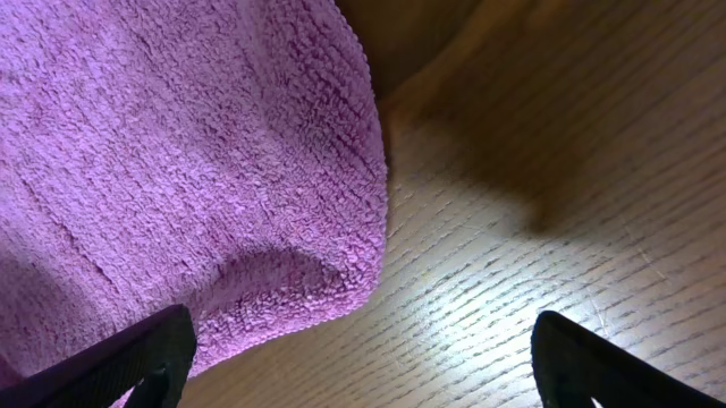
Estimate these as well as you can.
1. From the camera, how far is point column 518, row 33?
approx. 10.2 cm
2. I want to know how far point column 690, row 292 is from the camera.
approx. 10.7 cm
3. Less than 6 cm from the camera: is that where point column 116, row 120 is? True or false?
false
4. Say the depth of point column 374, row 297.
approx. 14.0 cm
